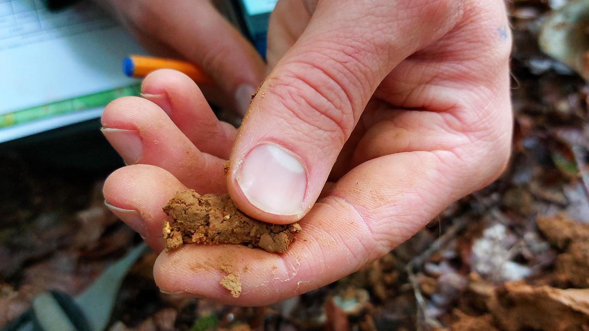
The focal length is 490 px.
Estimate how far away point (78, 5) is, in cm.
21.1
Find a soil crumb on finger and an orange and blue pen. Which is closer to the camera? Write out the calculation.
Soil crumb on finger: pixel (220, 224), depth ≈ 10.8 cm
Orange and blue pen: pixel (156, 63), depth ≈ 17.8 cm
Depths: 10.8 < 17.8
Closer to the camera: soil crumb on finger
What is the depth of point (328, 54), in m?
0.11
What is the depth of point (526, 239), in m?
0.18
